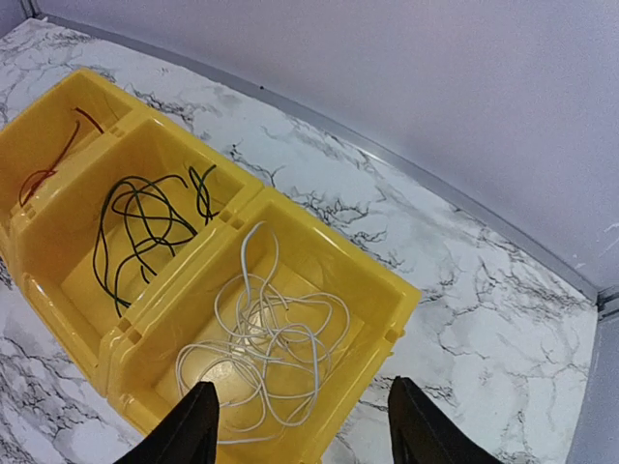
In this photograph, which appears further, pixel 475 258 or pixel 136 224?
pixel 475 258

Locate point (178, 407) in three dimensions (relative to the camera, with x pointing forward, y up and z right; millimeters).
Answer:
(75, -47, -32)

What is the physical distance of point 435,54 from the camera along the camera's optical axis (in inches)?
9.62

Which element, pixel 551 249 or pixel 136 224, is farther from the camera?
pixel 551 249

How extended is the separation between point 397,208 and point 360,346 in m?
0.152

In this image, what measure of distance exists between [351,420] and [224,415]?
0.308 ft

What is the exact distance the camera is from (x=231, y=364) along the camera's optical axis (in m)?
0.228

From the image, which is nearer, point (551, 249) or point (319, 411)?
point (319, 411)

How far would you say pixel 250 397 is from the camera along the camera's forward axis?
0.715 feet

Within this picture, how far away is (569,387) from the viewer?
242 millimetres

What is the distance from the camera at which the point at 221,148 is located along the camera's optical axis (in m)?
0.320

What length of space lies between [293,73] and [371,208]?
0.175 metres

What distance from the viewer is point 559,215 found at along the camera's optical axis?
285 millimetres

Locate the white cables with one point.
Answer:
[261, 339]

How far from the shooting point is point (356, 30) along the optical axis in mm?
266

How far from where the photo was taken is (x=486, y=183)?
1.042 ft

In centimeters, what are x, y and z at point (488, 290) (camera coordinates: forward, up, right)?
(28.3, -5.9, 18.0)

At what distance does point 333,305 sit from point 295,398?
78mm
